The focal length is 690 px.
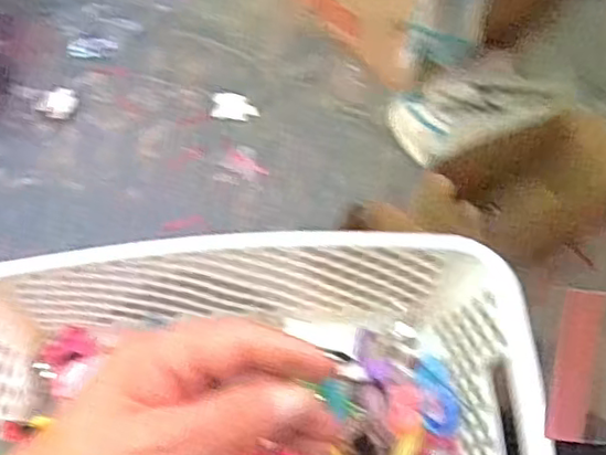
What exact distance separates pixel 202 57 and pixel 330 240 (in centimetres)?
76.1

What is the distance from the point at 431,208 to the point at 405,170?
23.2 cm

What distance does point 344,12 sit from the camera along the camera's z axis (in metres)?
0.966

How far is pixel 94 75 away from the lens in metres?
1.045

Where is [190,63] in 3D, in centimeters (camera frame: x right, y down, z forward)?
(-17.0, -24.3, 106.6)

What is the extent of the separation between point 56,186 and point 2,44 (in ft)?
0.795

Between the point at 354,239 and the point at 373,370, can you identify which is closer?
the point at 354,239

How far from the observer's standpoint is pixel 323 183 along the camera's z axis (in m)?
0.965

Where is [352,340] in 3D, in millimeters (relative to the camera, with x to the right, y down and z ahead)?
(31, 72, 430)

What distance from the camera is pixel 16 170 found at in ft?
3.140

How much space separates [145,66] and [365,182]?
1.248 ft

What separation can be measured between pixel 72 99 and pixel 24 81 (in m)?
0.074

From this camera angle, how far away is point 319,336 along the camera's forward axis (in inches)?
17.07

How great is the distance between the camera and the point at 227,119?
1.016 meters

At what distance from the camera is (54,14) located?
106.6 centimetres

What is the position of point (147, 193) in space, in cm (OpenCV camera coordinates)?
(-21.3, -4.3, 95.5)

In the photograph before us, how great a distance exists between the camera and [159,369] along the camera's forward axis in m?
0.249

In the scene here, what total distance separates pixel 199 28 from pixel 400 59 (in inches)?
13.38

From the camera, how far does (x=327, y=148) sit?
0.992m
